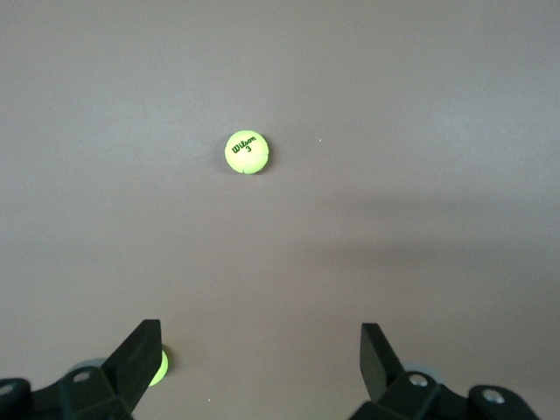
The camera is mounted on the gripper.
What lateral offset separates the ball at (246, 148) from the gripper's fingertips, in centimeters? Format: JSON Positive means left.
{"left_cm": 4.6}

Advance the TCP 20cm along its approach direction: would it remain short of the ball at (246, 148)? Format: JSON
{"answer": true}

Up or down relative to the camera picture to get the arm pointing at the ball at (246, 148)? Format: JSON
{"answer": "up"}

